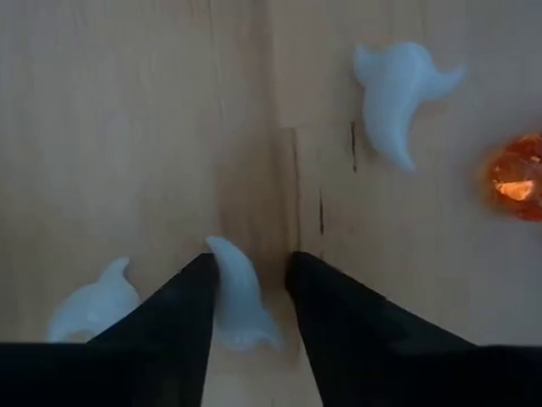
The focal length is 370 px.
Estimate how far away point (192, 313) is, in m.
0.071
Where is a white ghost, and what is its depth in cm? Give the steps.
Position in the image: (239, 296)
Edges: (239, 250), (249, 349)
Apparent size = √((249 − 239)² + (349 − 250)²) = 100 px
True size ≈ 2.6 cm
Distance = focal length × true size ÷ apparent size = 370 × 2.6 ÷ 100 = 9.6 cm
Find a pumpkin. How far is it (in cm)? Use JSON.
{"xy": [539, 175], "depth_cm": 8.5}
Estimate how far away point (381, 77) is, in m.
0.087
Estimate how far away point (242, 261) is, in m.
0.093
